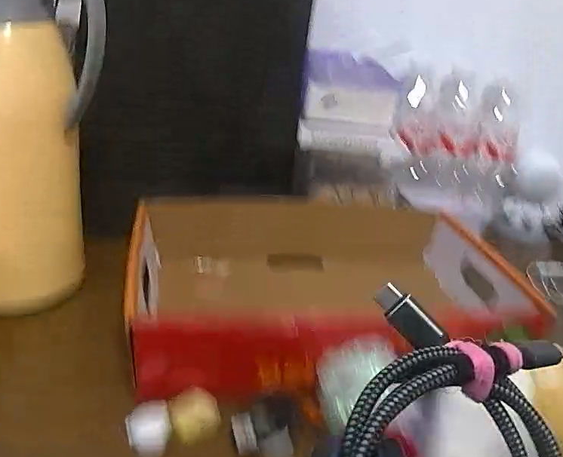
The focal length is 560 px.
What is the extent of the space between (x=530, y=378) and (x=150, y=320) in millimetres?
259

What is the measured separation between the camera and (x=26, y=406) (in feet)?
1.178

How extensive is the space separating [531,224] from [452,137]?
0.187m

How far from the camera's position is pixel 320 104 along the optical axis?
1.863 ft

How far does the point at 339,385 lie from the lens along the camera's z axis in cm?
34.2

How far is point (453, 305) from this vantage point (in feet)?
1.780

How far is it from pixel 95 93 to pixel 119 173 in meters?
0.093

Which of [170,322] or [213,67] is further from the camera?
[213,67]

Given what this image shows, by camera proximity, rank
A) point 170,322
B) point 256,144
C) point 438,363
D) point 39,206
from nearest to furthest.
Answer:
point 438,363 → point 170,322 → point 39,206 → point 256,144

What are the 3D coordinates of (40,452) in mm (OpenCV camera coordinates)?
(-160, 137, 319)

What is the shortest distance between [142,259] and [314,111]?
232mm

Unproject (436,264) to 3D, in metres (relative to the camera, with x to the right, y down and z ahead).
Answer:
(0.169, 0.038, 0.599)

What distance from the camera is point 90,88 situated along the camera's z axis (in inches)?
17.38

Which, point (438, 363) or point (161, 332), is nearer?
point (438, 363)

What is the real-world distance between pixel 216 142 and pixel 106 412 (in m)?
0.338

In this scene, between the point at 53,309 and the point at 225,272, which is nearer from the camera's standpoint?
the point at 53,309

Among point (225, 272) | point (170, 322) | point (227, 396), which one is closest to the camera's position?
point (170, 322)

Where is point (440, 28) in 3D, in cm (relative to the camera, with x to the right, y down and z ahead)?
(20.0, -27.0, 69.2)

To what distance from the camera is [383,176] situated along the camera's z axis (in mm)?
639

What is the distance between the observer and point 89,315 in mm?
476

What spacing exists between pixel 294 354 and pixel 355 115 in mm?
288

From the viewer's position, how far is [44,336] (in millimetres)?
440

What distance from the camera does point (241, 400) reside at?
0.384 metres
